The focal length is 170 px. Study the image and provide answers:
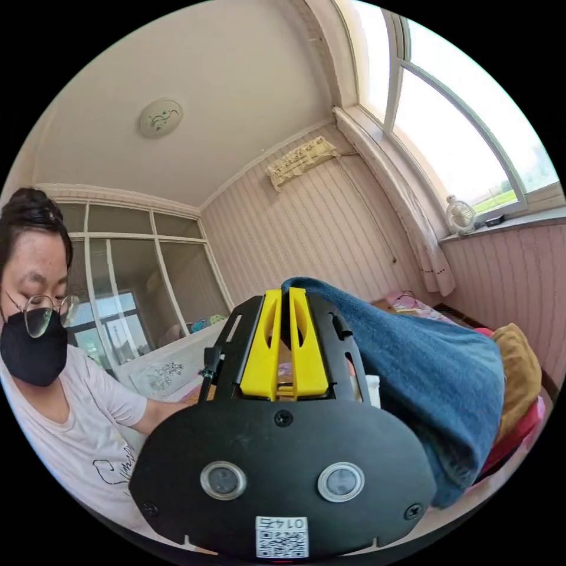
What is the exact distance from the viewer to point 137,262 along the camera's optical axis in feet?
4.910

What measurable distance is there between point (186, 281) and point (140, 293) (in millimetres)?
691

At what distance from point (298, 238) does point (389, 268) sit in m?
1.184

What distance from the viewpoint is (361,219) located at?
5.654 feet

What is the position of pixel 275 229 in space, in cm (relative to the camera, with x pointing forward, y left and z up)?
(212.3, 11.2, 80.2)

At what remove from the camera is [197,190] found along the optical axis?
84.37 inches

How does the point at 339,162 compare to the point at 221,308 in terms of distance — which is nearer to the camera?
the point at 339,162

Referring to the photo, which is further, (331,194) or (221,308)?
(221,308)

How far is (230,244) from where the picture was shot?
94.77 inches

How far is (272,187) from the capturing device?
2043 millimetres

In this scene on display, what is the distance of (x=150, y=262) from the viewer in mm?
1650

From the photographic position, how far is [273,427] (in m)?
0.042

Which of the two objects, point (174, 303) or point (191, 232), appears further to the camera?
point (191, 232)

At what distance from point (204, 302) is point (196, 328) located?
0.439 m

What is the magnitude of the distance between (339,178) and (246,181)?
1365 millimetres

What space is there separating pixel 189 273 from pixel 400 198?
9.064 feet

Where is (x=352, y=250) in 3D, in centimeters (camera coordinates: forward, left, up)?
(183.4, -80.9, 46.1)

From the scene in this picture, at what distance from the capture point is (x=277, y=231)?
211.4 cm

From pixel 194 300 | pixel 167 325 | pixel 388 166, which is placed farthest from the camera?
pixel 194 300

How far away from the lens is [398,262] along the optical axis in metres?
1.659

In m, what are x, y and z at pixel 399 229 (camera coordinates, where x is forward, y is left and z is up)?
(1.574, -1.342, 0.705)

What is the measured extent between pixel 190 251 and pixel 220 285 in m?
0.715

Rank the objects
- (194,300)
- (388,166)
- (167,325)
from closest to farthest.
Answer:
(388,166)
(167,325)
(194,300)
